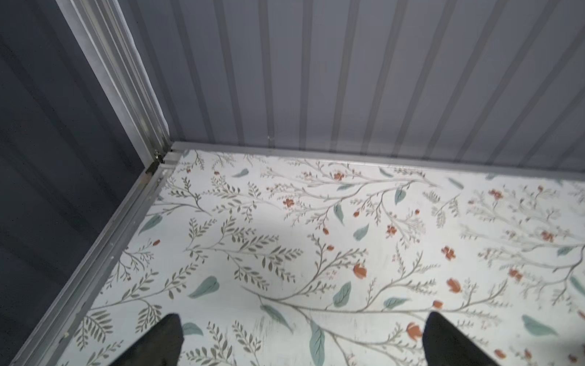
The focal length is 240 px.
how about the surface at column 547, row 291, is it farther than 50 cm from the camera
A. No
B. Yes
A.
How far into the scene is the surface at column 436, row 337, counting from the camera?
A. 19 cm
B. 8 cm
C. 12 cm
B.
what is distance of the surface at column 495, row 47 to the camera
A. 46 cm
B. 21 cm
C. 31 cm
C.
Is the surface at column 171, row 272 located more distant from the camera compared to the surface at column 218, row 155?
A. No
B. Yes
A.
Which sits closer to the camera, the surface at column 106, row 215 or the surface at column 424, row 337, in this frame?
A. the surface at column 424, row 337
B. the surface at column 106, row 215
A.
